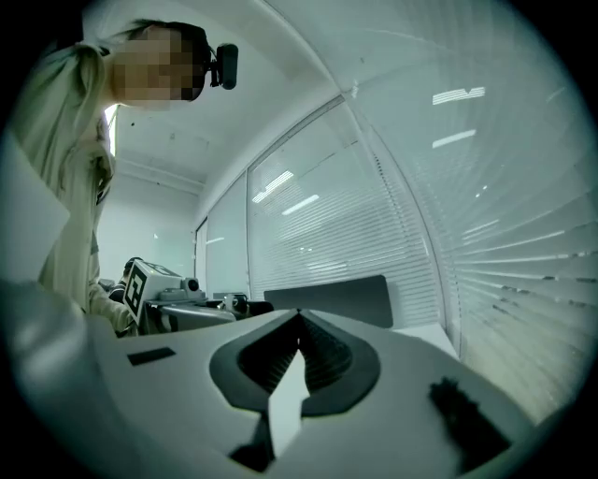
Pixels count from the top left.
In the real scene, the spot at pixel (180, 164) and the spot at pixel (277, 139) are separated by 7.0 feet, point to point.
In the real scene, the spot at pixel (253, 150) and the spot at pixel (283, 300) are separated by 5.0 feet, point to point.
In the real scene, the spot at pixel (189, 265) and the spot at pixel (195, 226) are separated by 2.2 feet, point to point.
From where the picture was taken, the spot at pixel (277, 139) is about 3.8 feet away.
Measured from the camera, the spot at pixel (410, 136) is 1.7 feet away.
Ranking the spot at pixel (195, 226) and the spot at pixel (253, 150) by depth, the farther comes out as the spot at pixel (195, 226).
